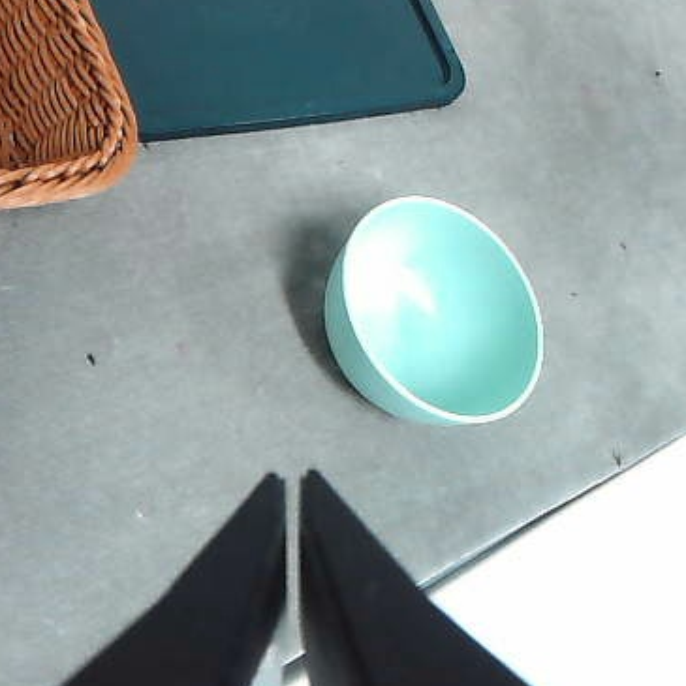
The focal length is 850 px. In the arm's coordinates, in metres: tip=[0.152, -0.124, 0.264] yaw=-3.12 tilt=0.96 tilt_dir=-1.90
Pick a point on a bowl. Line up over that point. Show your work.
Bowl: at (436, 312)
Going straight down, the gripper lands at: (6, 675)
Error right in the picture ≈ 0.203 m
Error up in the picture ≈ 0.195 m
Picture right, in the arm's axes = (cos(yaw), sin(yaw)) = (cos(-3.12), sin(-3.12)) = (-1.000, -0.022)
Picture up, in the arm's axes = (-sin(yaw), cos(yaw)) = (0.022, -1.000)
Move = error right × picture right + error up × picture up = 0.203 × (-1.000, -0.022) + 0.195 × (0.022, -1.000) = (-0.199, -0.199) m
Target = tip + move = (0.152, -0.124) + (-0.199, -0.199) = (-0.047, -0.323) m
Distance to move = √((-0.199)² + (-0.199)²) = 0.281 m
Lined up before moving (within 0.02 m)? 0.281 ≥ 0.02, so no
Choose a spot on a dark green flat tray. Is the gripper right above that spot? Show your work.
Dark green flat tray: at (245, 6)
Going straight down, the gripper lands at: (6, 675)
Error right in the picture ≈ 0.075 m
Error up in the picture ≈ 0.364 m
Picture right, in the arm's axes = (cos(yaw), sin(yaw)) = (cos(-3.12), sin(-3.12)) = (-1.000, -0.022)
Picture up, in the arm's axes = (-sin(yaw), cos(yaw)) = (0.022, -1.000)
Move = error right × picture right + error up × picture up = 0.075 × (-1.000, -0.022) + 0.364 × (0.022, -1.000) = (-0.067, -0.366) m
Target = tip + move = (0.152, -0.124) + (-0.067, -0.366) = (0.085, -0.490) m
Distance to move = √((-0.067)² + (-0.366)²) = 0.372 m
Lined up (within 0.02 m)? 0.372 ≥ 0.02, so no
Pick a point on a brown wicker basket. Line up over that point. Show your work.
Brown wicker basket: at (36, 85)
Going straight down, the gripper lands at: (6, 675)
Error right in the picture ≈ -0.033 m, after correcting for the viewing angle (in raw pixels, the point is right of the landing spot)
Error up in the picture ≈ 0.238 m
Picture right, in the arm's axes = (cos(yaw), sin(yaw)) = (cos(-3.12), sin(-3.12)) = (-1.000, -0.022)
Picture up, in the arm's axes = (-sin(yaw), cos(yaw)) = (0.022, -1.000)
Move = error right × picture right + error up × picture up = -0.033 × (-1.000, -0.022) + 0.238 × (0.022, -1.000) = (0.038, -0.237) m
Target = tip + move = (0.152, -0.124) + (0.038, -0.237) = (0.190, -0.361) m
Distance to move = √(0.038² + (-0.237)²) = 0.240 m
Lined up before moving (within 0.02 m)? 0.240 ≥ 0.02, so no
